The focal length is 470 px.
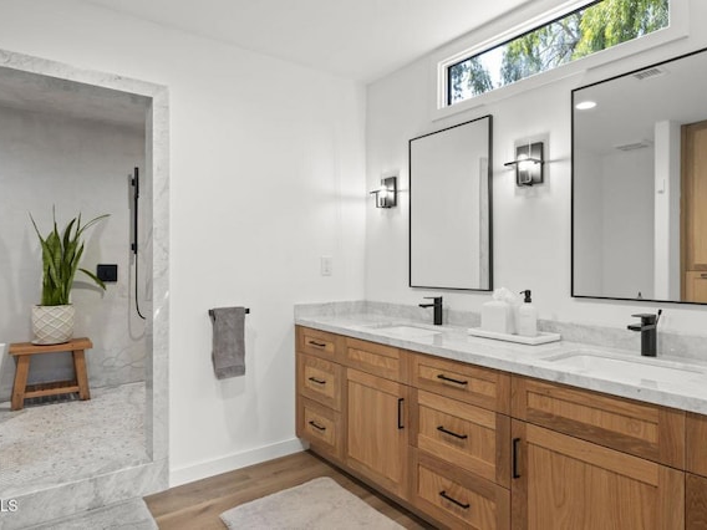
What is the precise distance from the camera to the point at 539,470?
170cm

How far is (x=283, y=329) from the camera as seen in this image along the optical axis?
10.3 ft

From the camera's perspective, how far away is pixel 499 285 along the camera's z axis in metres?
2.59

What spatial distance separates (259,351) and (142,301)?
189 centimetres

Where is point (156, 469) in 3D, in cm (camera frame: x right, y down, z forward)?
(-109, 113, 262)

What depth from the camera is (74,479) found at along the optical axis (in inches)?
93.7

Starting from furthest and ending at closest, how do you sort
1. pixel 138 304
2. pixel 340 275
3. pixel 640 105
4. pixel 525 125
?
pixel 138 304, pixel 340 275, pixel 525 125, pixel 640 105

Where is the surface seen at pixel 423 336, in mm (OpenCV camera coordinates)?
(369, 375, 2450)

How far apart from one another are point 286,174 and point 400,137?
0.83m

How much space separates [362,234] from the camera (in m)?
3.54

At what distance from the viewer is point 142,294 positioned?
4.37m

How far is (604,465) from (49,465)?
268cm

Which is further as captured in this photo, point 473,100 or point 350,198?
point 350,198

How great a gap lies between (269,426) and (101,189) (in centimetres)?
266

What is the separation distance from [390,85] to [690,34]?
6.15 ft

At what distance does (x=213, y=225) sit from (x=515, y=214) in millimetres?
1760

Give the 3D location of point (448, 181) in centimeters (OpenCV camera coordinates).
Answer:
(59, -52, 289)

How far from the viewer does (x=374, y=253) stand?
137 inches

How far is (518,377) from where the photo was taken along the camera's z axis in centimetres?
177

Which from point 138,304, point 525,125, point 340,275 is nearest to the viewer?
point 525,125

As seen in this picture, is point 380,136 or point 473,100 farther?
point 380,136

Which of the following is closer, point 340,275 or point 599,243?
point 599,243

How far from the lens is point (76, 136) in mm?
4101
